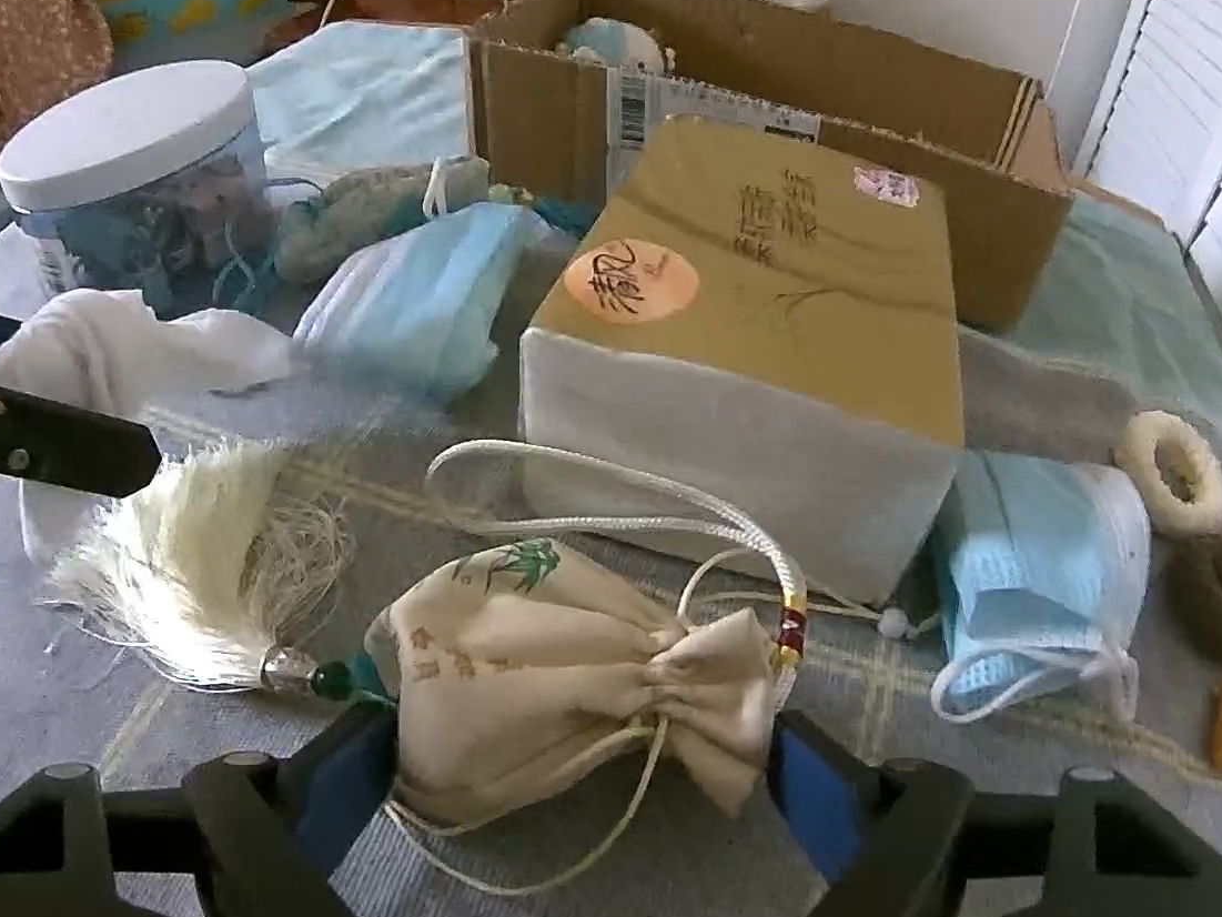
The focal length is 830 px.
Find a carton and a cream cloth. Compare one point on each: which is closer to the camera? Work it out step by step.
Carton: at (558, 128), depth: about 28.0 cm
Cream cloth: at (528, 664), depth: about 12.8 cm
Comparison: 12.8 < 28.0
Closer to the camera: cream cloth
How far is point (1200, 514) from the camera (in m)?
0.202
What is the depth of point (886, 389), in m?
0.162
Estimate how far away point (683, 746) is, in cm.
12.6
